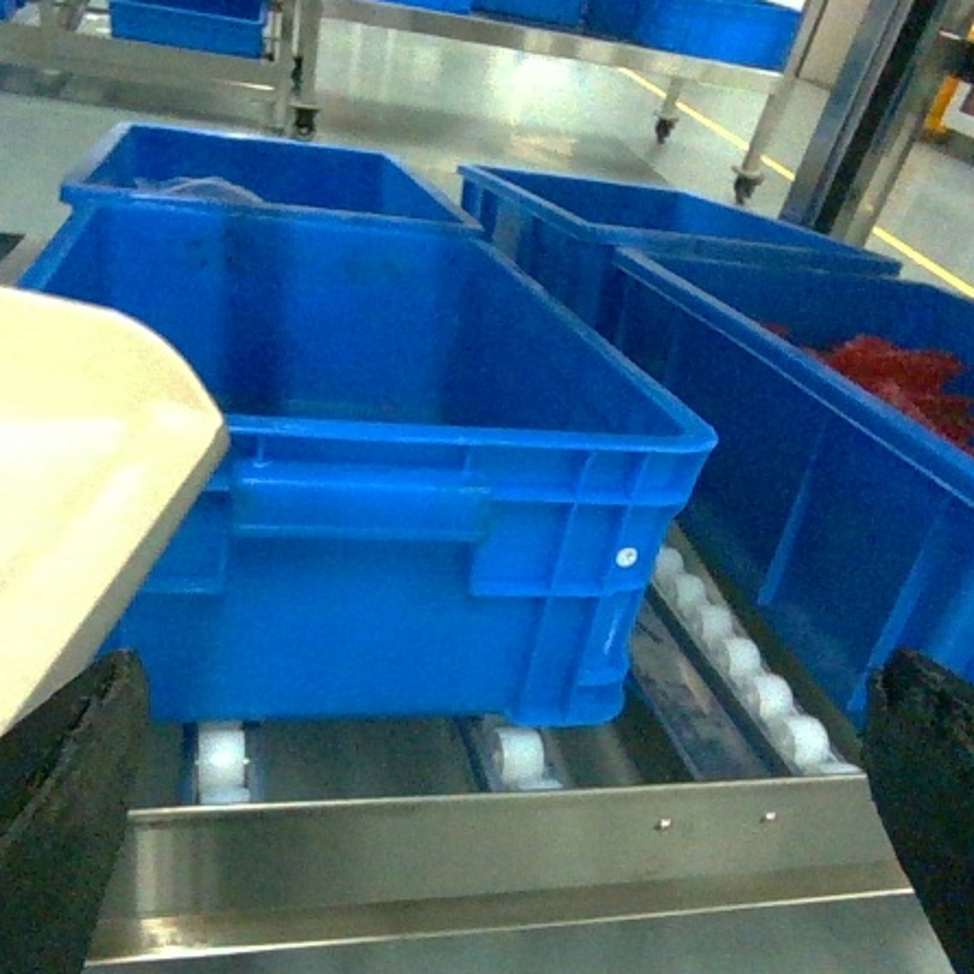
Sideways adjustment for the large blue ribbed crates at (372, 466)? -> Left: 1.0 inches
How far should the end effector advance along its axis to be level with the large blue ribbed crates at (372, 466)? -> 9.1 inches
